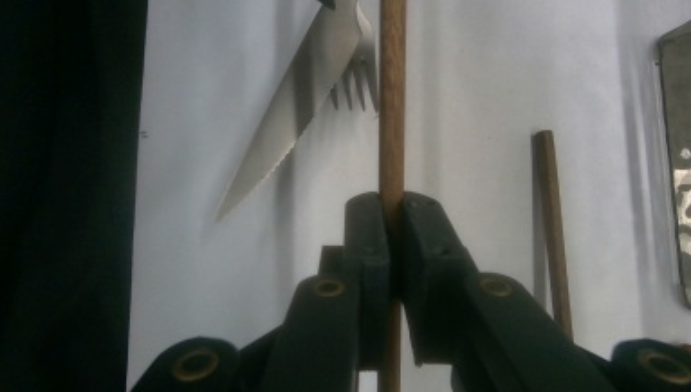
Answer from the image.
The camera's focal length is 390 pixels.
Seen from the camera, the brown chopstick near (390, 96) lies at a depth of 9.2cm.
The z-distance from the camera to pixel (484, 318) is 6.0cm.
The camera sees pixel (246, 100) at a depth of 17.0cm.
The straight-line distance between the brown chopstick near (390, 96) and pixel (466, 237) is 11.0cm.
